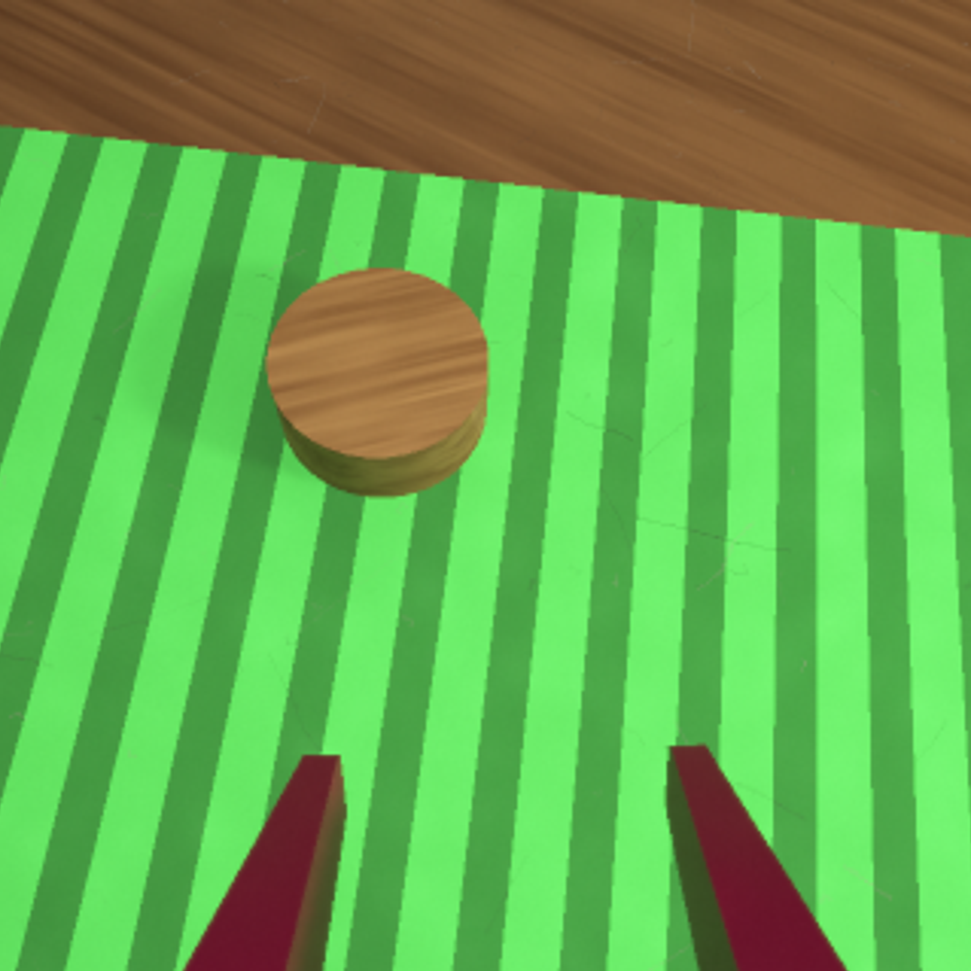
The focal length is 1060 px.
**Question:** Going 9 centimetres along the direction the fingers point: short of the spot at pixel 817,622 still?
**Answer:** Yes.

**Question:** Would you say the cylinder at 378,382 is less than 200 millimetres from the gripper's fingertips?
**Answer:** Yes.

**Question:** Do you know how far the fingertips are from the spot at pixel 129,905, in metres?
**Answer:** 0.133 metres.

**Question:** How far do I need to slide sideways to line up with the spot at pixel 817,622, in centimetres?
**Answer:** Right 7.8 centimetres.

